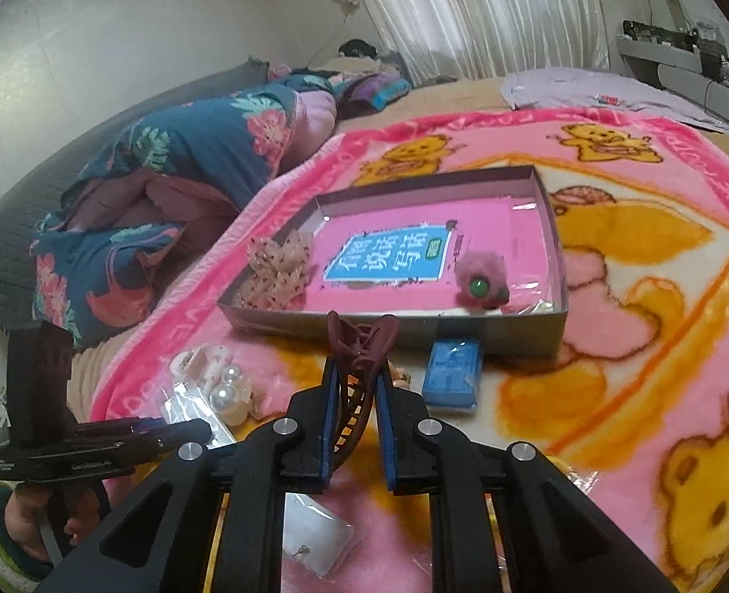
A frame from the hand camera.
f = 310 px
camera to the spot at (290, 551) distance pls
114 millimeters
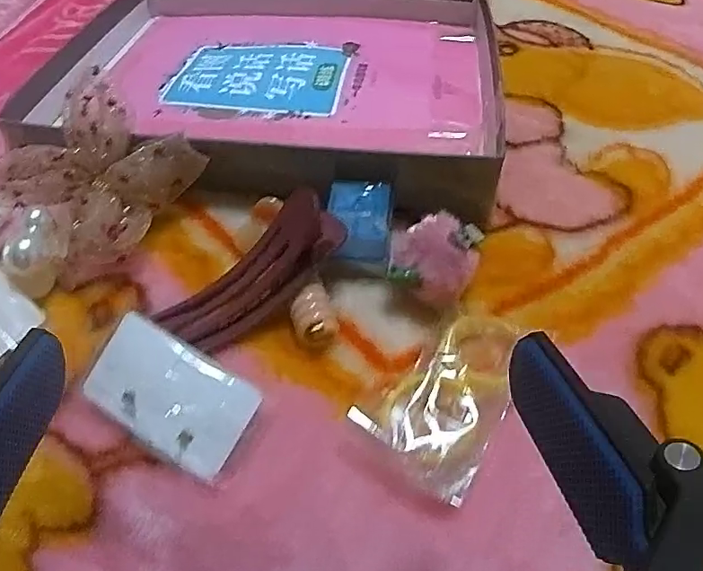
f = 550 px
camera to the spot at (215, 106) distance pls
342 millimeters
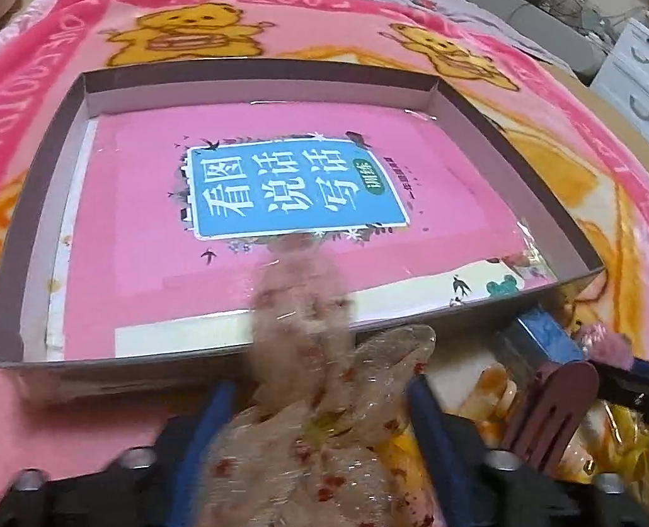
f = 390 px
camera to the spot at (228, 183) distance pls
214 millimeters
